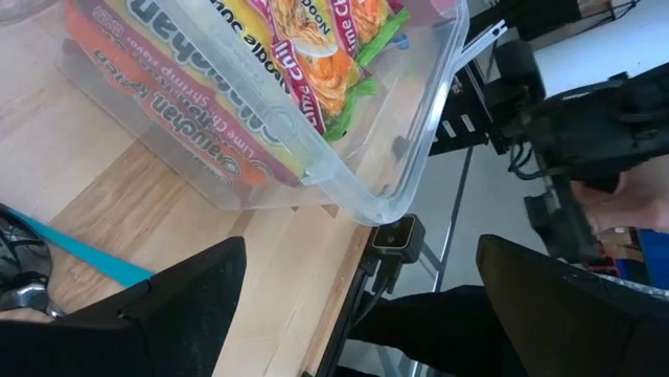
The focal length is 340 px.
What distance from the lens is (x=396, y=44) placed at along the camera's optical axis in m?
0.300

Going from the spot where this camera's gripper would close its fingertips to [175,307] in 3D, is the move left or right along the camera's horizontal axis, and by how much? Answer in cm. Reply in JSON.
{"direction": "left", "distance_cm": 4.2}

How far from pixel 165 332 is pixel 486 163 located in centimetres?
337.5

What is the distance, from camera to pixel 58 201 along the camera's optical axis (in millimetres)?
190

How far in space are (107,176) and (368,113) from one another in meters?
0.174

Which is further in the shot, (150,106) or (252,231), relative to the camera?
(252,231)

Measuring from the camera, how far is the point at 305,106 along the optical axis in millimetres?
196

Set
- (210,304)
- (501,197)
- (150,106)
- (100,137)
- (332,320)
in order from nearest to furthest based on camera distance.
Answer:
(210,304)
(150,106)
(100,137)
(332,320)
(501,197)

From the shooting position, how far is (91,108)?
20.9cm

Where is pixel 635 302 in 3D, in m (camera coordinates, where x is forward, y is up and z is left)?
(0.064, -0.021, -0.057)

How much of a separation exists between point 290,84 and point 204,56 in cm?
7.7

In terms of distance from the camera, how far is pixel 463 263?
2444 mm

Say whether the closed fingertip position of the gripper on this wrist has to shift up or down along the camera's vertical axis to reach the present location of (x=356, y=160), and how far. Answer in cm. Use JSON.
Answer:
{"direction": "up", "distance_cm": 3.9}

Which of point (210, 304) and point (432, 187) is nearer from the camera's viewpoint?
point (210, 304)

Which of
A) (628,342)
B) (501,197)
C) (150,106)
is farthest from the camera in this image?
(501,197)

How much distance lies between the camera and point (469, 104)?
26.83 inches

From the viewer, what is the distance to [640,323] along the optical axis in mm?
57

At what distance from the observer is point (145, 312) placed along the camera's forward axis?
0.196 ft

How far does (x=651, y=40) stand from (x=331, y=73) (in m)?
4.253

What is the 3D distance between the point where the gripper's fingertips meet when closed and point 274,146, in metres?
0.081

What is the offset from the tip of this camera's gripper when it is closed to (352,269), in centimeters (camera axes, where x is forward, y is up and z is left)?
(25.4, -6.4, -0.7)

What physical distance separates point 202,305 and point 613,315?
0.083 m

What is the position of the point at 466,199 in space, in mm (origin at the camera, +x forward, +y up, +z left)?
(2675, -61, -1030)

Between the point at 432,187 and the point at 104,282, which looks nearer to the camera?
the point at 104,282

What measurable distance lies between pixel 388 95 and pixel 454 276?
2.299 meters

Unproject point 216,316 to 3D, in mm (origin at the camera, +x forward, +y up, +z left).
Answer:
(85, -31, 30)

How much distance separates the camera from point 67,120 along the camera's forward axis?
199mm
